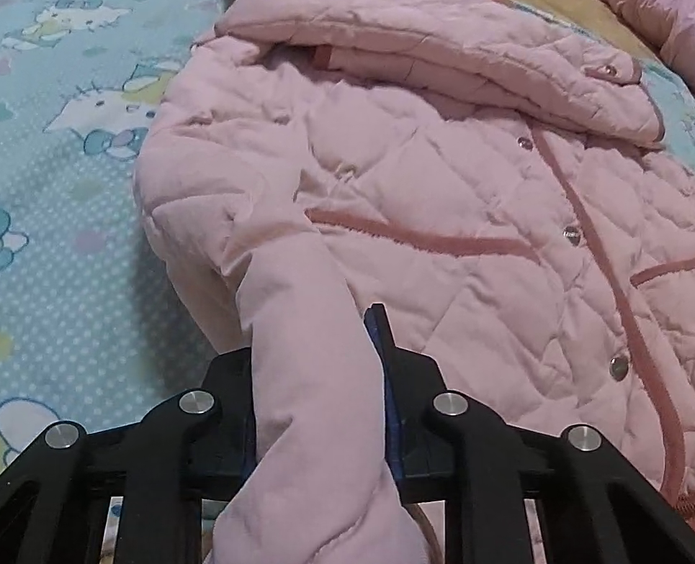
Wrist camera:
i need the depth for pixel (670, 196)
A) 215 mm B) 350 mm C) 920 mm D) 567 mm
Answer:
B)
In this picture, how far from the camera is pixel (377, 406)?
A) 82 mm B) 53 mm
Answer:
A)
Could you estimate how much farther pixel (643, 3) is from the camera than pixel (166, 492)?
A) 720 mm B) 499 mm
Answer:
A)
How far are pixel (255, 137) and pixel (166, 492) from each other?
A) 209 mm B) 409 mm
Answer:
A)
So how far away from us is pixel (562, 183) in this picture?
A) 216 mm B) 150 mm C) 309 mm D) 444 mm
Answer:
C)
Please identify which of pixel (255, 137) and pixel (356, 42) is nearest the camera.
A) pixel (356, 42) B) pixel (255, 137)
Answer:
B)
